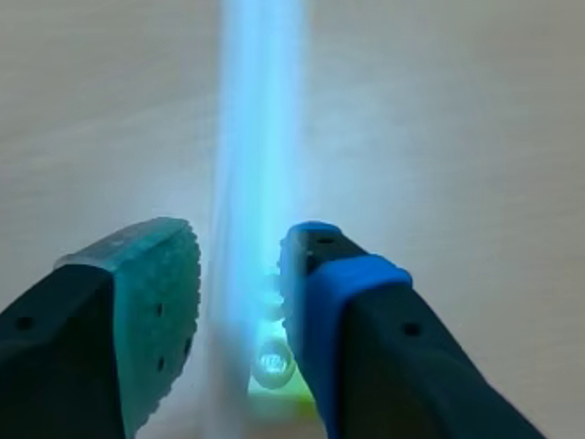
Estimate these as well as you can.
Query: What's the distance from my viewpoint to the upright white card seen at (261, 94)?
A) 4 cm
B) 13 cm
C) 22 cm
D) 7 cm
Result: C
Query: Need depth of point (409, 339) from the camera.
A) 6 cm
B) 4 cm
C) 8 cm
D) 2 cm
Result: C
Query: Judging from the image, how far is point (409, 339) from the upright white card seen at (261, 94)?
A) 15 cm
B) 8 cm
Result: A
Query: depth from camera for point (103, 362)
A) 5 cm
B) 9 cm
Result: B
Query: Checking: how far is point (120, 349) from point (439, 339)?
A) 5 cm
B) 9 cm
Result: A
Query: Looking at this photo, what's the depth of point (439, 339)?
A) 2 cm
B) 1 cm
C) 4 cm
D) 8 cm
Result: D
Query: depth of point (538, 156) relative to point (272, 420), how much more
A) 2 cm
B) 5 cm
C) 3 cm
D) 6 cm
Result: B
